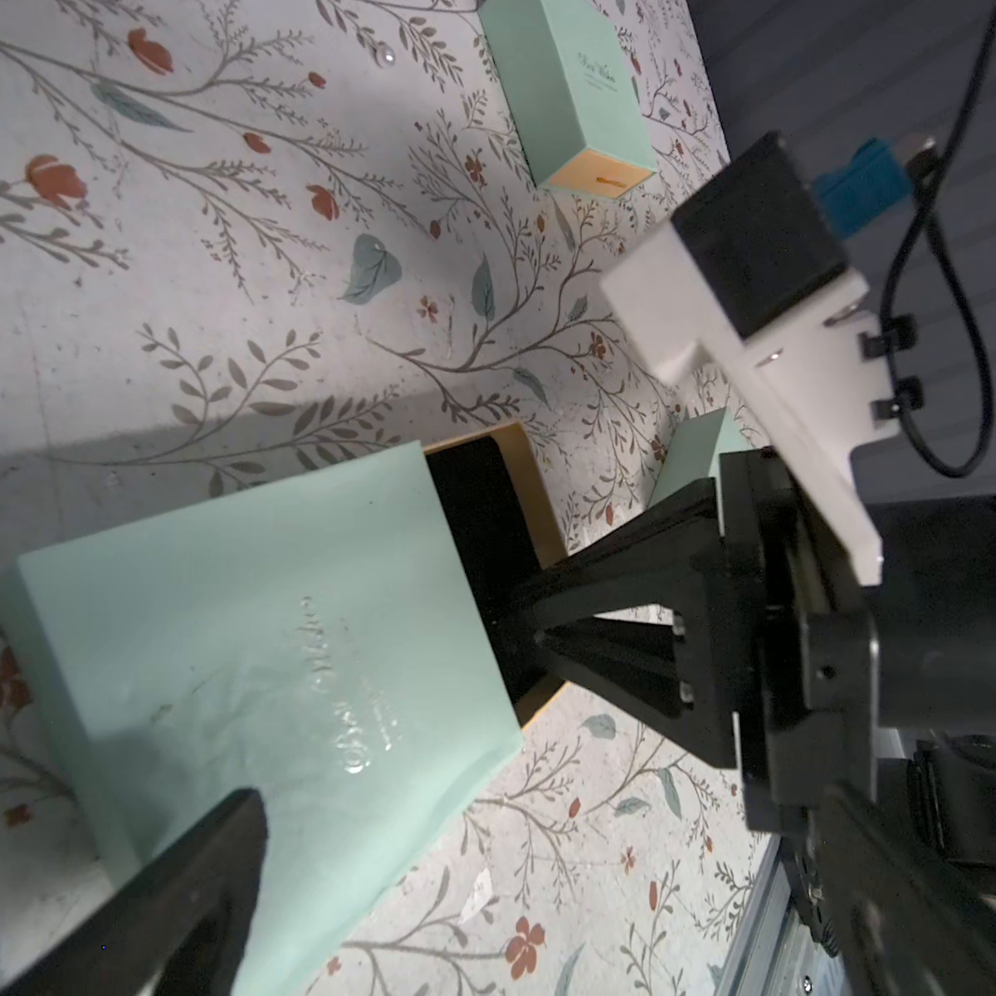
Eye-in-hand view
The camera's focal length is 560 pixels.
1. How far is the box @ (563,67) from the end effector fingertips? Report lengths in millimetres.
315 mm.
